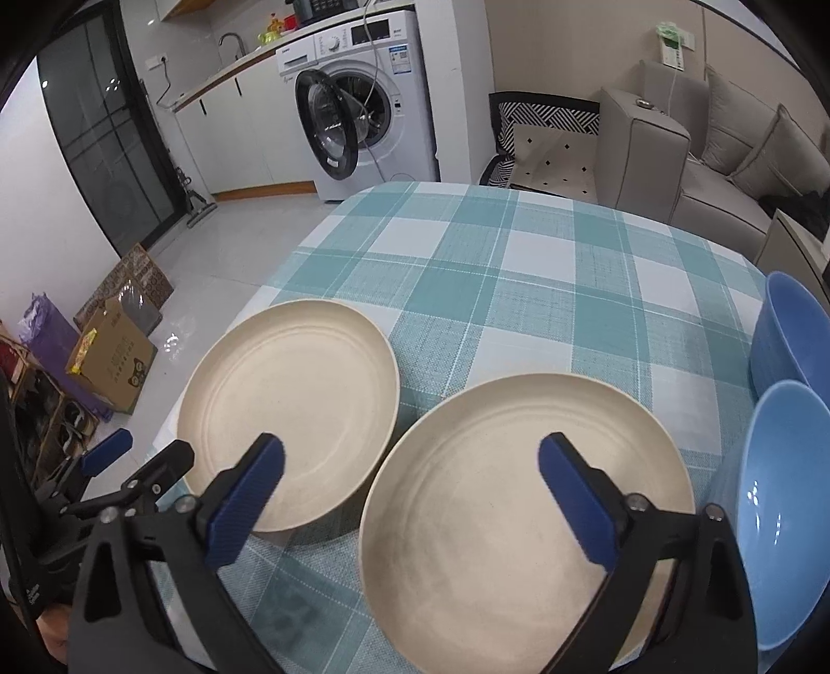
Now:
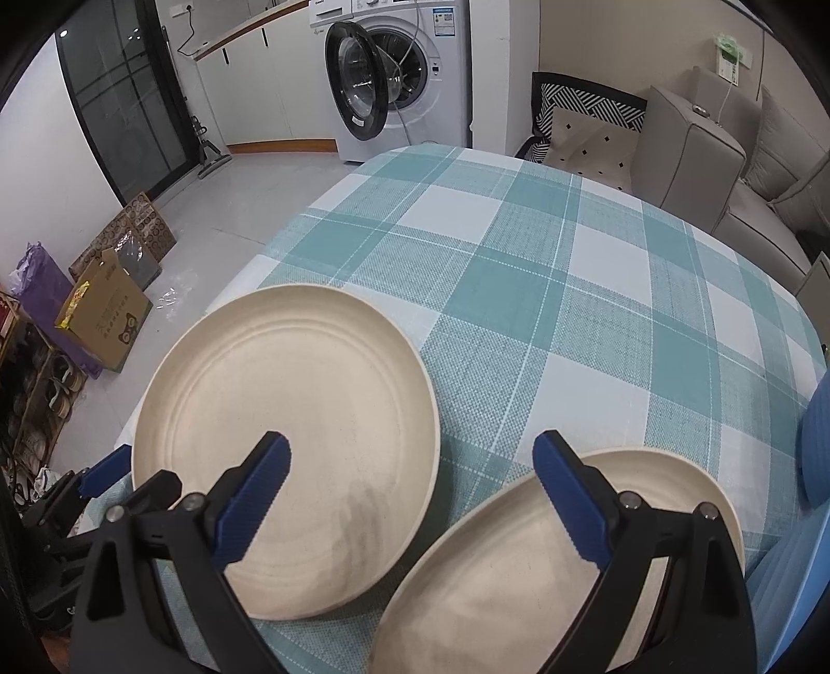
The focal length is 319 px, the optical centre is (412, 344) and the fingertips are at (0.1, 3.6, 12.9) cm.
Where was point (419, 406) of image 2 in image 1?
[388, 372]
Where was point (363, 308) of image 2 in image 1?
[347, 311]
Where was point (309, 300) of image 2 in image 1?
[308, 311]
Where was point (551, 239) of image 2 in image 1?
[488, 245]
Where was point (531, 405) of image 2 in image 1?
[471, 363]
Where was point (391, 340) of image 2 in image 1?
[368, 331]
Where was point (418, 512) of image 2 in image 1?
[383, 441]
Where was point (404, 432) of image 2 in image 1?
[378, 388]
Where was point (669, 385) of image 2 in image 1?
[592, 338]
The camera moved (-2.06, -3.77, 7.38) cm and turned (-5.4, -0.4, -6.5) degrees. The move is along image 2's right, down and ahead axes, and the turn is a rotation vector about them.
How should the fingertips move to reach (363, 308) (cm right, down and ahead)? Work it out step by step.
Match in image 1: (347, 311)
Lens distortion: small
Without the rotation = (347, 311) rotated by (5.4, 0.4, 6.5) degrees = (354, 273)
Parallax in y = 273 − 308 = -35 px
Pixels from centre = 273 − 344 = -71 px
Depth = (focal length × move down − pixels from centre × move ahead) ÷ parallax = (319 × (-3.77) − (-71) × 7.38) ÷ (-35) = (-1202.63 − (-523.98)) ÷ (-35) = -678.65 ÷ (-35) = 19.4 cm
Right of the camera = (x − centre x) × depth ÷ focal length = (363 − 412) × 19.4 ÷ 319 = -3.0 cm
Down from the camera = (y − centre y) × depth ÷ focal length = (308 − 344) × 19.4 ÷ 319 = -2.2 cm
Offset = (right, down, depth) − fingertips = (-3.0, -2.2, 19.4) − (0.1, 3.6, 12.9) = (-3.1, -5.8, 6.5) cm
Between the fingers? no
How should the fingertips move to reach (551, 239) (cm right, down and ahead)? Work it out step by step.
Match in image 1: (488, 245)
Lens distortion: too large to triangulate
Estimated depth ≈ 24.4 cm
Right of the camera ≈ 11.9 cm
Down from the camera ≈ -9.0 cm
Offset = (right, down, depth) − fingertips = (11.9, -9.0, 24.4) − (0.1, 3.6, 12.9) = (11.8, -12.6, 11.5) cm
Between the fingers? no
